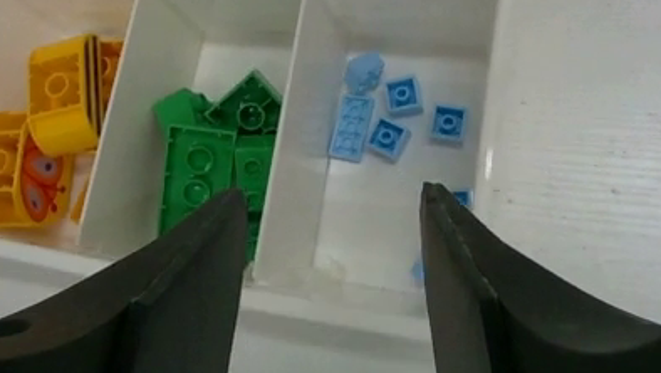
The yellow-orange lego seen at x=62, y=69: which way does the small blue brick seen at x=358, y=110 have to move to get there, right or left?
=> left
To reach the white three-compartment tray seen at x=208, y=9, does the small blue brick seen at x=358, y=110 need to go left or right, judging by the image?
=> left
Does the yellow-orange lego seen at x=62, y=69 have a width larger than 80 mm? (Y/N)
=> N
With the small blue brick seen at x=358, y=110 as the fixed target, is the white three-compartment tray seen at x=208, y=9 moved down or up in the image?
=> down
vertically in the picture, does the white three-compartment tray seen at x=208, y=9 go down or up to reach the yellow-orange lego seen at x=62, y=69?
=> down
